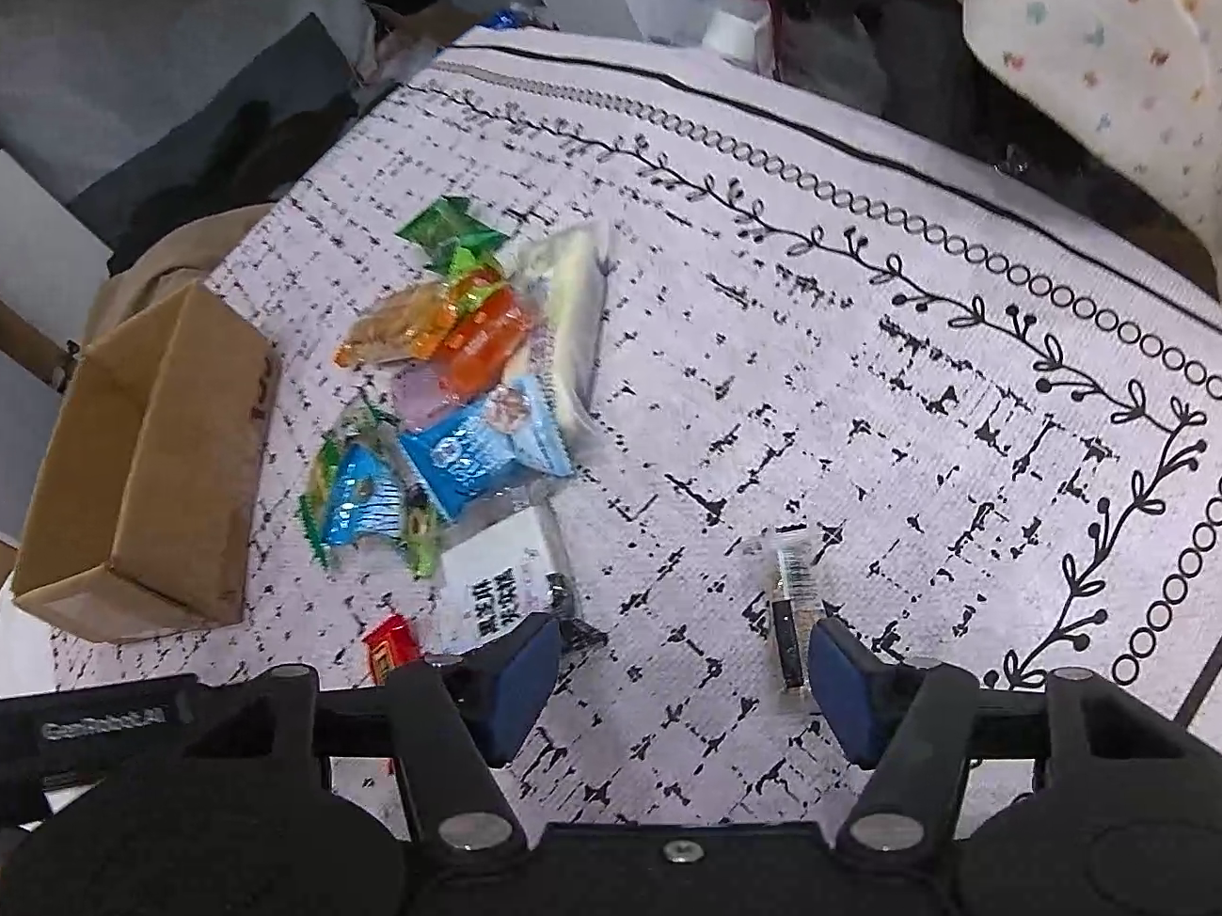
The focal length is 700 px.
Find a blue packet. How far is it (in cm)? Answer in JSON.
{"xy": [467, 457], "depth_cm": 26.7}
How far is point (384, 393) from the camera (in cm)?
35.3
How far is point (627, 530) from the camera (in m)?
0.27
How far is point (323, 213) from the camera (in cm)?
48.0
